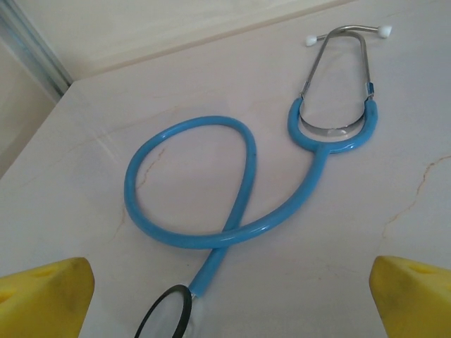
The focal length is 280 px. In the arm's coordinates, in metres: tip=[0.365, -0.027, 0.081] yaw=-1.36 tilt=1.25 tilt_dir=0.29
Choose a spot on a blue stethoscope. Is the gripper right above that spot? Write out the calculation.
Blue stethoscope: at (170, 320)
Going straight down, the gripper lands at: (263, 328)
Gap right in the image ≈ -0.049 m
Gap up in the image ≈ 0.006 m
Image right, in the arm's axes = (cos(yaw), sin(yaw)) = (cos(-1.36), sin(-1.36)) = (0.209, -0.978)
Image up, in the arm's axes = (-sin(yaw), cos(yaw)) = (0.978, 0.209)
Move = gap right × image right + gap up × image up = -0.049 × (0.209, -0.978) + 0.006 × (0.978, 0.209) = (-0.004, 0.049) m
Goal = tip + move = (0.365, -0.027) + (-0.004, 0.049) = (0.361, 0.022) m
Length of the move = √((-0.004)² + 0.049²) = 0.049 m
Lined up (within 0.02 m)? 0.049 ≥ 0.02, so no
